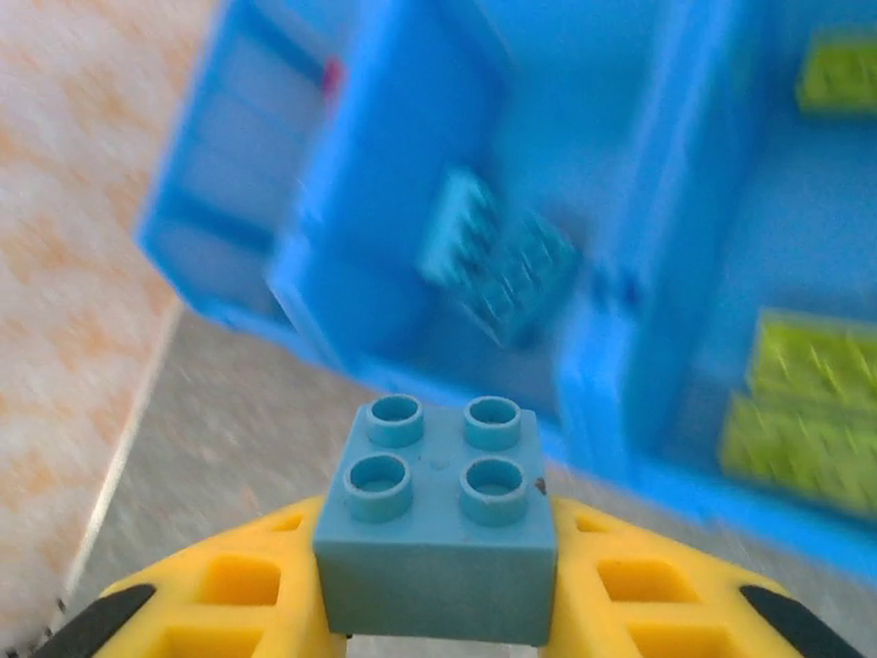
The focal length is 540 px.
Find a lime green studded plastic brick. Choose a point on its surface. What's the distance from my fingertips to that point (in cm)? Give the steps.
Where the fingertips would meet: at (446, 526), depth ≈ 9.3 cm
Lime green studded plastic brick: at (814, 455), depth ≈ 21.6 cm
Ahead = object depth - fingertip depth = 21.6 - 9.3 = 12.3 cm
Right of the fingertips ≈ 15.1 cm
Down from the fingertips ≈ 1.8 cm
Straight-line distance = √(ahead² + right² + down²) = √(12.3² + 15.1² + 1.8²) = 19.6 cm
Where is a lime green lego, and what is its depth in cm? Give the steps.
Position in the image: (839, 82)
Opposite edges: (837, 37), (837, 113)
Span in the image = 113 - 37 = 76 px
Real span ≈ 3.3 cm
Distance = focal length × real span / span in the image = 540 × 3.3 / 76 = 23.4 cm
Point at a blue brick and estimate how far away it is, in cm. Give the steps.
Position in the image: (436, 542)
Opposite edges: (322, 510), (552, 523)
Span in the image = √((552 - 322)² + (523 - 510)²) = 230 px
Real span ≈ 3.2 cm
Distance = focal length × real span / span in the image = 540 × 3.2 / 230 = 7.5 cm
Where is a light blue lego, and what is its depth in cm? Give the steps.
Position in the image: (463, 229)
Opposite edges: (445, 285), (480, 180)
Span in the image = √((480 - 445)² + (285 - 180)²) = 111 px
Real span ≈ 6.4 cm
Distance = focal length × real span / span in the image = 540 × 6.4 / 111 = 31.1 cm
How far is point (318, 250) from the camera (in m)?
0.255
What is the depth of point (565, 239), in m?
0.282
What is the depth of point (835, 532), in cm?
17.4
